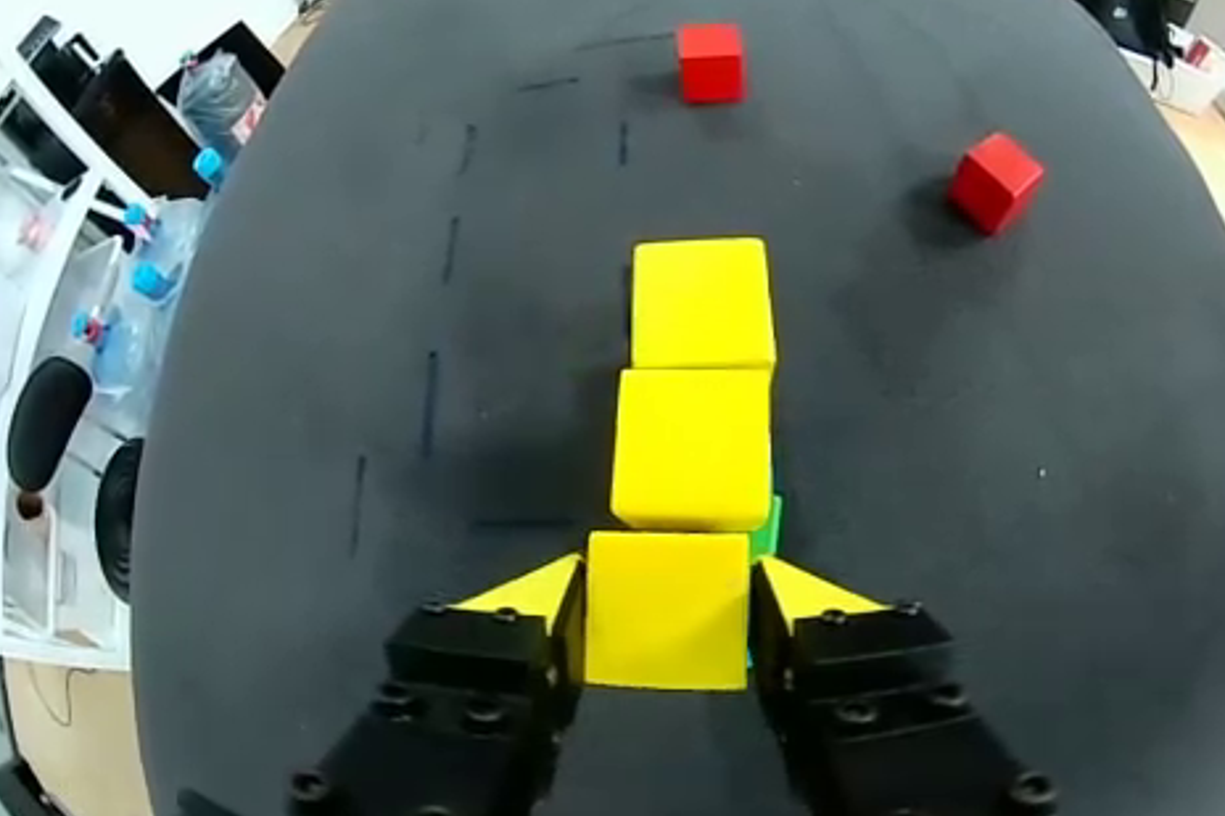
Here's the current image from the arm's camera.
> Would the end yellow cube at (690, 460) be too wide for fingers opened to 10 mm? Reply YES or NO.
YES
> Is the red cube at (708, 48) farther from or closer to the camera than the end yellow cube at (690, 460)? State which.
farther
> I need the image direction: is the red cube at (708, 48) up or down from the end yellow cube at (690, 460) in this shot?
up
